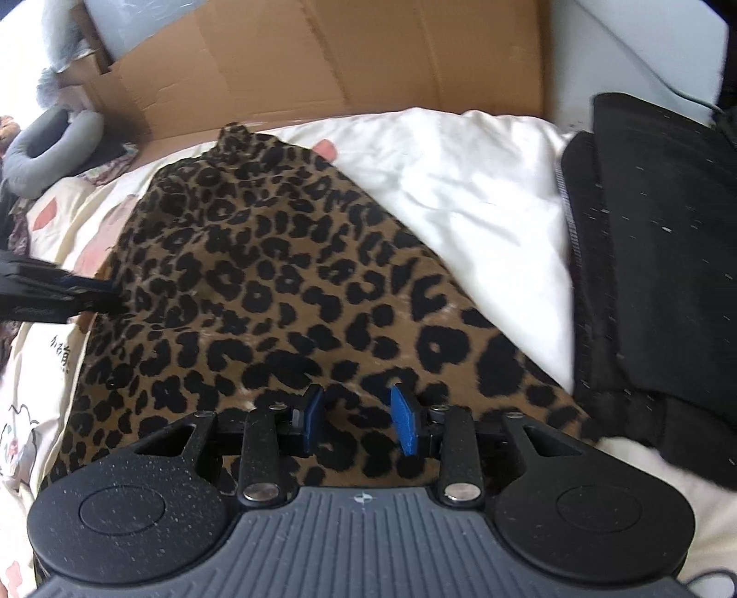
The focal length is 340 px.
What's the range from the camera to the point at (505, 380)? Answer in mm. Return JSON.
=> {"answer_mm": 138}
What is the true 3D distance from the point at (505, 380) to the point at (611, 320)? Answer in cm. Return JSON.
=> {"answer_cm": 6.8}
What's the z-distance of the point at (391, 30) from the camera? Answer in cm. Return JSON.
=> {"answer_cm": 24.8}
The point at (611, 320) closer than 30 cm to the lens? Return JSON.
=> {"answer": true}
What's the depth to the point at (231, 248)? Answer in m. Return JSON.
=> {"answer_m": 0.231}
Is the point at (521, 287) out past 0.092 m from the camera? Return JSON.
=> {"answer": true}
